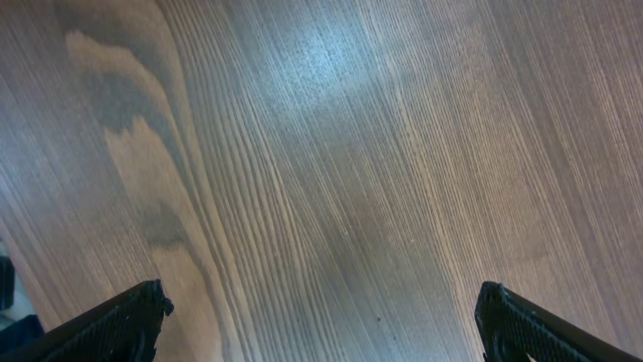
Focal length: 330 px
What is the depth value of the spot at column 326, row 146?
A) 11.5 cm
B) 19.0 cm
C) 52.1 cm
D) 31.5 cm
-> D
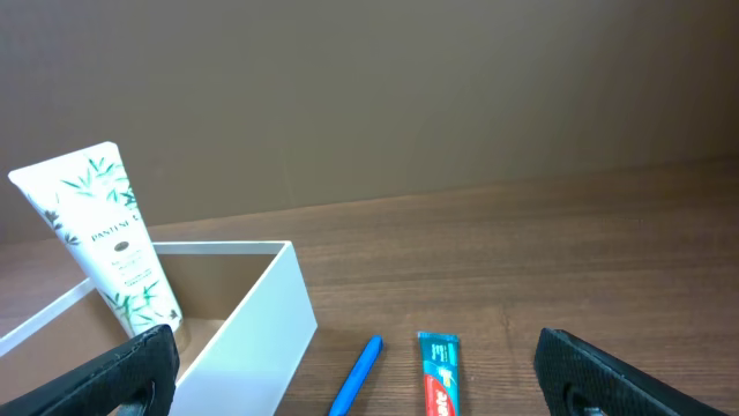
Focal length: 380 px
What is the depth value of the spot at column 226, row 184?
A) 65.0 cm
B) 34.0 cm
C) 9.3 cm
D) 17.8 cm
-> A
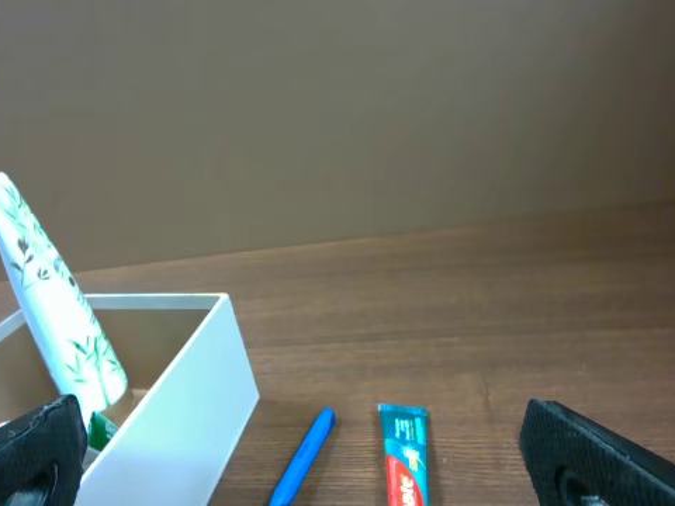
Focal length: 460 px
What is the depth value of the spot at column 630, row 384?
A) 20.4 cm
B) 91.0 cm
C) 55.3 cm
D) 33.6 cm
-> D
